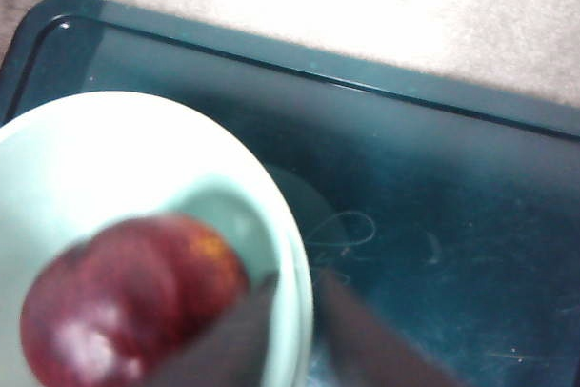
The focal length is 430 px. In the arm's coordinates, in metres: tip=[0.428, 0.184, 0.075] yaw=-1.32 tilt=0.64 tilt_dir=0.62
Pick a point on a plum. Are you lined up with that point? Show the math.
Plum: pixel (129, 307)
Spot straight below the gripper: (300, 283)
Error right in the image ≈ -0.038 m
Error up in the image ≈ -0.006 m
Image right, in the arm's axes = (cos(yaw), sin(yaw)) = (cos(-1.32), sin(-1.32)) = (0.248, -0.969)
Image up, in the arm's axes = (-sin(yaw), cos(yaw)) = (0.969, 0.248)
Move = error right * image right + error up * image up = -0.038 * (0.248, -0.969) + (-0.006) * (0.969, 0.248) = (-0.015, 0.035) m
Goal = tip + move = (0.428, 0.184) + (-0.015, 0.035) = (0.413, 0.219) m
Length of the move = sqrt((-0.015)^2 + 0.035^2) = 0.038 m
Lined up (within 0.02 m)? 0.038 >= 0.02, so no
